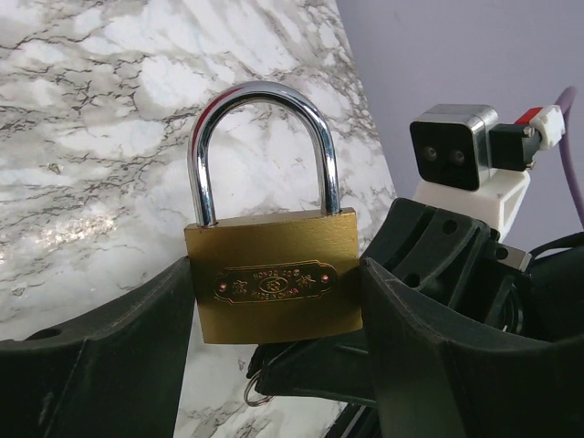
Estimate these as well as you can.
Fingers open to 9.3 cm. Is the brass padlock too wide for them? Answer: no
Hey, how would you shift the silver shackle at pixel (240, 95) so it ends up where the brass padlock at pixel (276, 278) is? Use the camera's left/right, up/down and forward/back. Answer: 1.2 cm right, then 6.6 cm down, then 1.2 cm forward
